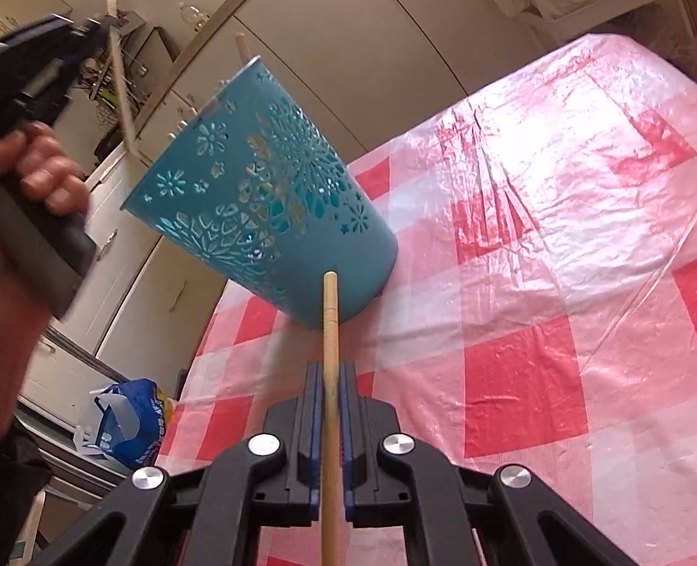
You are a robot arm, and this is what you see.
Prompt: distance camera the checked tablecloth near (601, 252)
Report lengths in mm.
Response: 149 mm

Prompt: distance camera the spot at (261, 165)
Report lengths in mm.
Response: 180 mm

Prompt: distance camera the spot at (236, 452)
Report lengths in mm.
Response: 74 mm

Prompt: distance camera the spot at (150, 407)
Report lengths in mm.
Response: 688 mm

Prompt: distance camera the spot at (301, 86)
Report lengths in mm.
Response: 980 mm

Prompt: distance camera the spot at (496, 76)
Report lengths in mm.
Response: 821 mm

